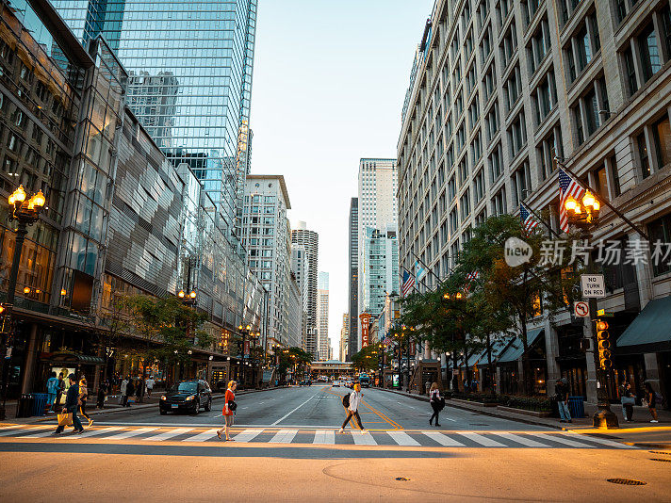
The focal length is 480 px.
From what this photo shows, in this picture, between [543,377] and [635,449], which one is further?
[543,377]

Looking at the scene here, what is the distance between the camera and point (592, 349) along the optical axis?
1917cm

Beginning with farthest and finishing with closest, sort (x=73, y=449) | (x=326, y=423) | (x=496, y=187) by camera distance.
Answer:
(x=496, y=187)
(x=326, y=423)
(x=73, y=449)

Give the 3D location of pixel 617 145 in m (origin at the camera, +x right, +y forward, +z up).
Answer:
(15.78, 27.00, 5.92)

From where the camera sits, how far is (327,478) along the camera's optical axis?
8.94 meters

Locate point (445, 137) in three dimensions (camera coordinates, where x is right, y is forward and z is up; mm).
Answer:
(15663, 68906, 16317)

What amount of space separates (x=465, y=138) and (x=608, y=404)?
151 feet

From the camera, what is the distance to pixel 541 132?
122 ft

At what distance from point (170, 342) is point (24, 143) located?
17.3 metres

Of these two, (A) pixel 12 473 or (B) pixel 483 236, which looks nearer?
(A) pixel 12 473

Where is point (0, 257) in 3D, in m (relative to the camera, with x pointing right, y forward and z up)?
(-20.84, 30.14, -0.38)

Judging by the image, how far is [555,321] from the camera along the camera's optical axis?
35.0 meters

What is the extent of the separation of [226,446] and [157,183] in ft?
151

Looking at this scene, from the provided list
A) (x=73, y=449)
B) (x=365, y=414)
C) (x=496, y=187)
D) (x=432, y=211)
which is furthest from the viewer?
(x=432, y=211)

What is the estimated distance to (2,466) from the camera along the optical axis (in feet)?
31.6

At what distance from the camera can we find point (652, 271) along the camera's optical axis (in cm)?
2431

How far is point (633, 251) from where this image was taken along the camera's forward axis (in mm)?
25482

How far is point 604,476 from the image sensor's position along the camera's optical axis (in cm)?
955

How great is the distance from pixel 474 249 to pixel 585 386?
11886 mm

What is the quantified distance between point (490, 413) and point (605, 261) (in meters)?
11.2

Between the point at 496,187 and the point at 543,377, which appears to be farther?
the point at 496,187

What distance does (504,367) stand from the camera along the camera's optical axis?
1821 inches

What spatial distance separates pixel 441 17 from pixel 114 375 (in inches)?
2516
